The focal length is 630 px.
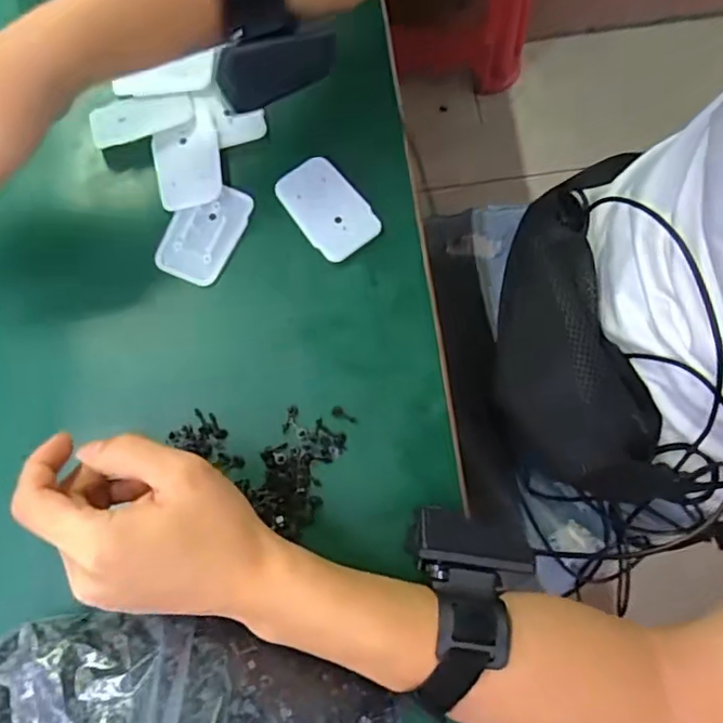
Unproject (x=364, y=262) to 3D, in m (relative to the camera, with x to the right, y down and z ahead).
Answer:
(0.002, -0.065, 0.409)

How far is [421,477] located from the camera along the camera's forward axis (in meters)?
0.386

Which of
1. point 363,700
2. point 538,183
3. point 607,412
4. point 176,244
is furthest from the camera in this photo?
point 538,183

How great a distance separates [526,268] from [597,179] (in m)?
0.128

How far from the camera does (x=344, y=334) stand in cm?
39.8

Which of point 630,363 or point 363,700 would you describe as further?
point 630,363

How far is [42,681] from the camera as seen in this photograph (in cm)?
30.4

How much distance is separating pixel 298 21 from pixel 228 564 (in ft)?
0.979

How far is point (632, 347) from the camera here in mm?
452

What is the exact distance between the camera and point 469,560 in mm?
336

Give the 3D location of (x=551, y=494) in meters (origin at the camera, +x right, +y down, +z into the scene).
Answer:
(0.158, 0.110, 0.521)

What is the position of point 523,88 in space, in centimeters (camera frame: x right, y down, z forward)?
(31.7, -53.5, 122.8)

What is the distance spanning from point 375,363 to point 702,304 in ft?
0.679

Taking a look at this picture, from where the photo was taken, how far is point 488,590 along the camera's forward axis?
0.330 meters

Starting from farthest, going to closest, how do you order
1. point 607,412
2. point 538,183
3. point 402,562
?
1. point 538,183
2. point 607,412
3. point 402,562

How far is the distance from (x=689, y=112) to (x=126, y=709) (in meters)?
1.317

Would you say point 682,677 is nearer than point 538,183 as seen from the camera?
Yes

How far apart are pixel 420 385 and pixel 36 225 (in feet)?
0.900

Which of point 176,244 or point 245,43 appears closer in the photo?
point 245,43

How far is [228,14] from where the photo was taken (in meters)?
0.334

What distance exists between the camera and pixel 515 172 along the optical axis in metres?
1.226

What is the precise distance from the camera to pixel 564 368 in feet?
1.491
